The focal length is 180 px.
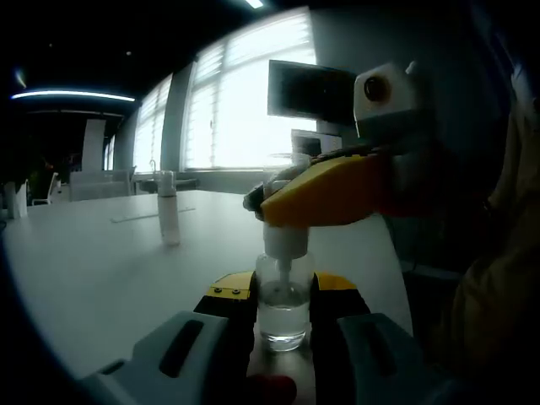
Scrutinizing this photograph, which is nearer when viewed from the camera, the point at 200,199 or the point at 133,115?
the point at 200,199

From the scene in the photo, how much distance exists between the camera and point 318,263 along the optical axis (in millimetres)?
214

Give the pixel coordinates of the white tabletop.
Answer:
(101, 270)

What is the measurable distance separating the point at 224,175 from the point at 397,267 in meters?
1.651

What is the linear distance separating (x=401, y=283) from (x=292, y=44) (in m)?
1.806

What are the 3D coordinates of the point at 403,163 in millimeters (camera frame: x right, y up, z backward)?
(64, 17, -71)

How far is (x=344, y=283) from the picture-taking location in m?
0.084

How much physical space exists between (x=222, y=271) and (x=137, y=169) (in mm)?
4000

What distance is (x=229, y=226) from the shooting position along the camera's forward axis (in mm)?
381

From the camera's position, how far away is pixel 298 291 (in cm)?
8.2

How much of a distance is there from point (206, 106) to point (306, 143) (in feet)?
4.825

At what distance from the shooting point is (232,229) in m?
0.360

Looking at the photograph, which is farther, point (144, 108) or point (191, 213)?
point (144, 108)

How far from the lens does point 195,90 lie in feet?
6.081

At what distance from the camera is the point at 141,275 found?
0.149 m

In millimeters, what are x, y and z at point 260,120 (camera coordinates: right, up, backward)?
(-129, 654, -1421)

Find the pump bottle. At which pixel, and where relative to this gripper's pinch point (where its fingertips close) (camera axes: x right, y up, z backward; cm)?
(283, 310), offset (0.7, -1.0, 4.3)

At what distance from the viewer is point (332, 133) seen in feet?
3.462
